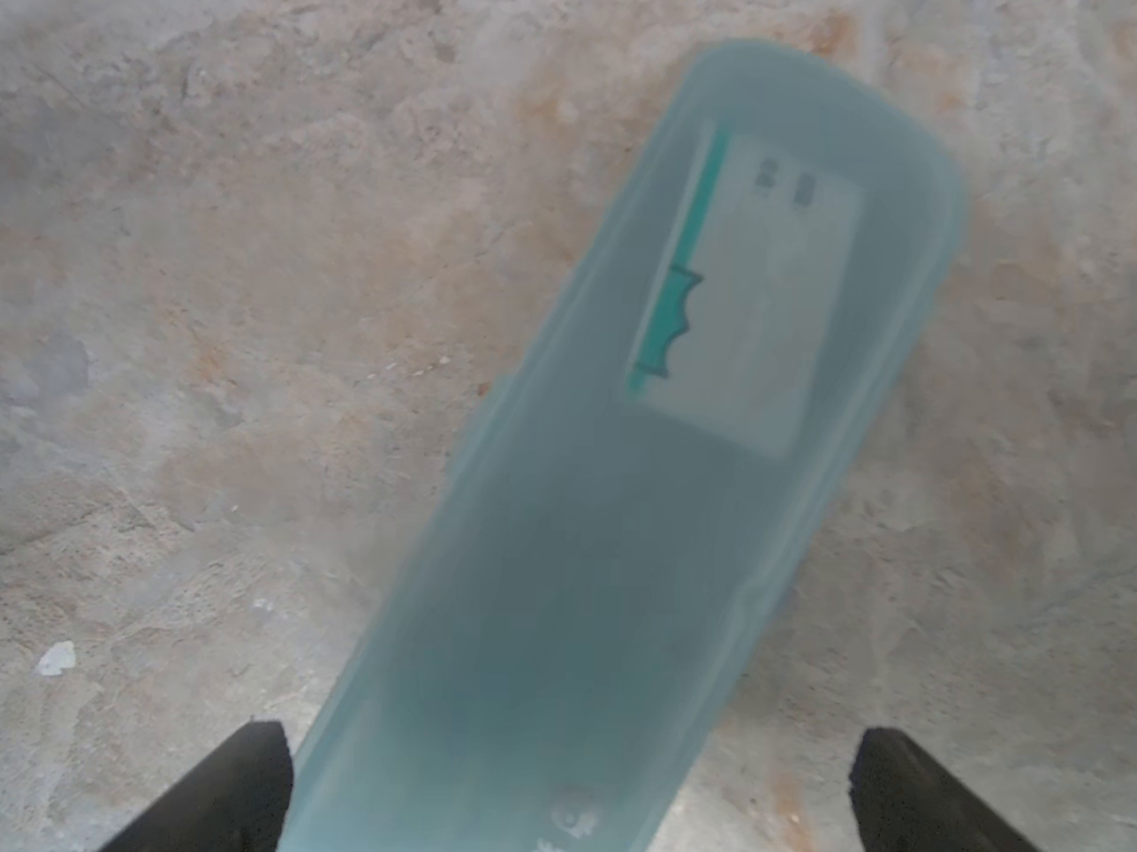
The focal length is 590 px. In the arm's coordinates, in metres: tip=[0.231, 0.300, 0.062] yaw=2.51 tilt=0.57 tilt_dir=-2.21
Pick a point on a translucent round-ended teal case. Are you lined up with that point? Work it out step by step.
Translucent round-ended teal case: at (519, 714)
Going straight down, the gripper lands at: (575, 670)
Offset right in the picture ≈ -0.012 m
Offset up in the picture ≈ -0.009 m
Picture right, in the arm's axes = (cos(yaw), sin(yaw)) = (cos(2.51), sin(2.51)) = (-0.807, 0.590)
Picture up, in the arm's axes = (-sin(yaw), cos(yaw)) = (-0.590, -0.807)
Move = offset right × picture right + offset up × picture up = -0.012 × (-0.807, 0.590) + (-0.009) × (-0.590, -0.807) = (0.015, 0.000) m
Goal = tip + move = (0.231, 0.300) + (0.015, 0.000) = (0.246, 0.300) m
Distance to move = √(0.015² + 0.000²) = 0.015 m
Lined up (within 0.02 m)? 0.015 < 0.02, so yes
